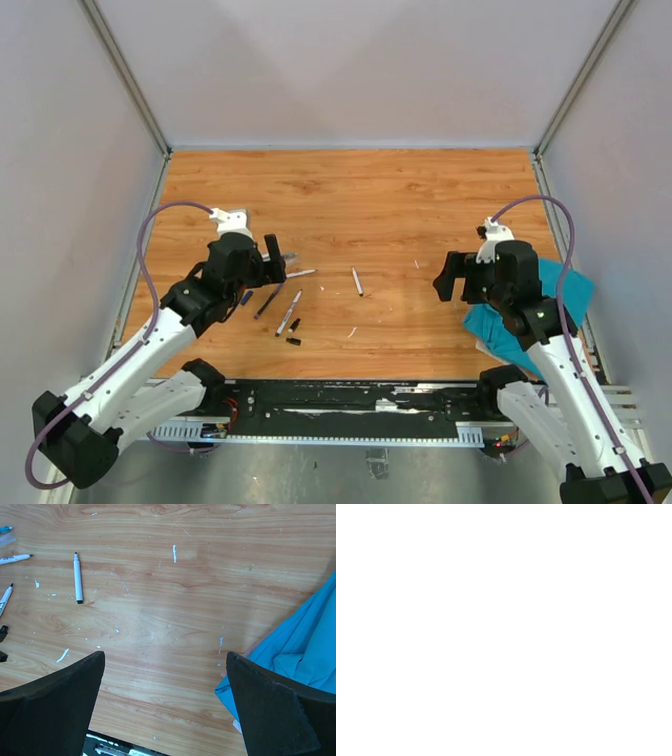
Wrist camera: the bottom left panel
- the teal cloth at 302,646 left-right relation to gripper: right
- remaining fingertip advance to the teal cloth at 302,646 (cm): 5.0
